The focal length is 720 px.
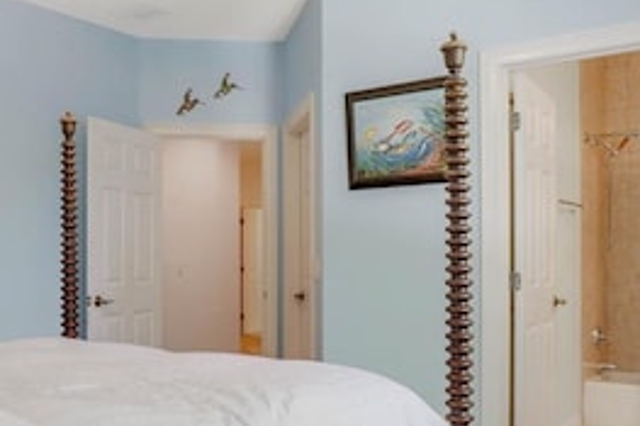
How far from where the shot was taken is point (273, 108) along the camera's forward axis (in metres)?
4.83

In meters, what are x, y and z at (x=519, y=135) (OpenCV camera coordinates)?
(0.89, -0.35, 3.46)

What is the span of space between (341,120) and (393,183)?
0.45 meters

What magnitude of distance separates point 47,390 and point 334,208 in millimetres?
2495

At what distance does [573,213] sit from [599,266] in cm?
91

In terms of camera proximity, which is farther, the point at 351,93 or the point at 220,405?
the point at 351,93

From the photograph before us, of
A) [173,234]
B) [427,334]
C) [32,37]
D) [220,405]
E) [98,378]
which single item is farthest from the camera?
[173,234]

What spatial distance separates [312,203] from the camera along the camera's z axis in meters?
4.09

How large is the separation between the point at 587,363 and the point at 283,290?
2158 mm

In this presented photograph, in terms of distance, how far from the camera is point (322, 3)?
3822 millimetres

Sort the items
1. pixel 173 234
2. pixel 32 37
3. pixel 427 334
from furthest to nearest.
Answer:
pixel 173 234, pixel 32 37, pixel 427 334

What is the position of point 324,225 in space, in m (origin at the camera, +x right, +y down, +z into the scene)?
(0.01, 0.07, 3.77)

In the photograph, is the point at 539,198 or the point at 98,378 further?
the point at 539,198

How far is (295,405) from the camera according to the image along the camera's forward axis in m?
1.32

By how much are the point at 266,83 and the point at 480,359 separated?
242 cm

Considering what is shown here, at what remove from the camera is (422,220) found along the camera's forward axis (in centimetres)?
350

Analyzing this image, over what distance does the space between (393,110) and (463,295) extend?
1659mm

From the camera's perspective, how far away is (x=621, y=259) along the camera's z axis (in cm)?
535

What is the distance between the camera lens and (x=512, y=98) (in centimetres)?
344

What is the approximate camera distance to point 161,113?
4727 millimetres

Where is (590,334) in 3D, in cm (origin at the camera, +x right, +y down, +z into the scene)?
(181, 85, 513)

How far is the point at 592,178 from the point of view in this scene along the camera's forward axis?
17.0ft

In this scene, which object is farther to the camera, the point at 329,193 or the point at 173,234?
the point at 173,234
